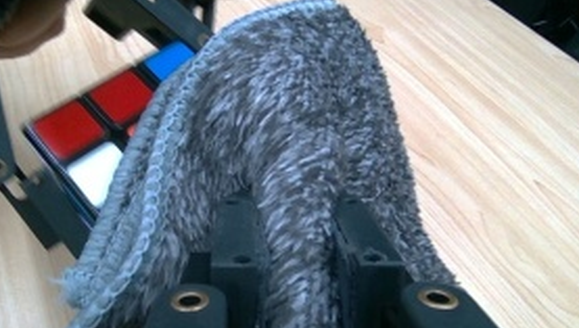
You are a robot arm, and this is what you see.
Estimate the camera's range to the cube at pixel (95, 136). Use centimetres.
That's 12.1 cm.
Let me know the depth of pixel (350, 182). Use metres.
Close to 0.110 m.
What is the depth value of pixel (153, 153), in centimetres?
Around 9.3 cm.
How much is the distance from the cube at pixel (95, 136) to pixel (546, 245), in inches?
Around 10.9 in.
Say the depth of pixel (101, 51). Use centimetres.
About 32.9 cm from the camera.
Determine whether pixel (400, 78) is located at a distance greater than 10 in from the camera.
Yes.
